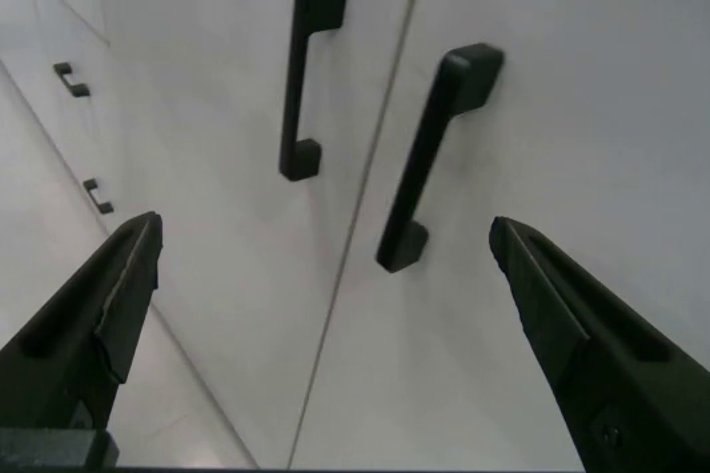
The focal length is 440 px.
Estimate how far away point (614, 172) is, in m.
0.13
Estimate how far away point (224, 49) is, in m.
0.28
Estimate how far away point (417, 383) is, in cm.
22.8
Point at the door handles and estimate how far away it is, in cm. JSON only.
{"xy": [432, 152], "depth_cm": 15.4}
